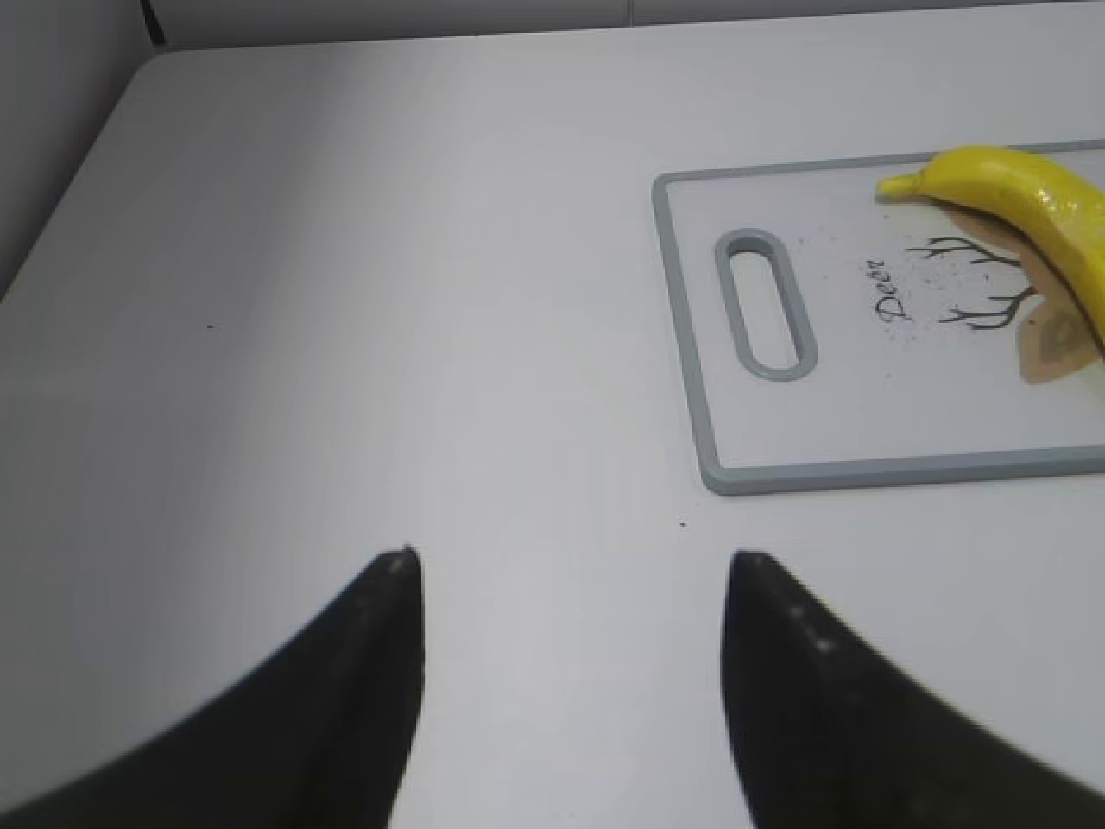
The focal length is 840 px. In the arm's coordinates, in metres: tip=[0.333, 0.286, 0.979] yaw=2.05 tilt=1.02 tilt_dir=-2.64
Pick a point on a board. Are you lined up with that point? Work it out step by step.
Board: pixel (829, 417)
Where the gripper would land, going straight down: below the image
Error right in the image ~ 0.115 m
Error up in the image ~ 0.188 m
Image right, in the arm's axes = (cos(yaw), sin(yaw)) = (cos(2.05), sin(2.05)) = (-0.461, 0.887)
Image up, in the arm's axes = (-sin(yaw), cos(yaw)) = (-0.887, -0.461)
Move = error right * image right + error up * image up = 0.115 * (-0.461, 0.887) + 0.188 * (-0.887, -0.461) = (-0.220, 0.015) m
New position = tip + move = (0.333, 0.286) + (-0.220, 0.015) = (0.113, 0.301) m
Length of the move = sqrt((-0.220)**2 + 0.015**2) = 0.221 m
Lined up (within 0.02 m)? 0.221 >= 0.02, so no
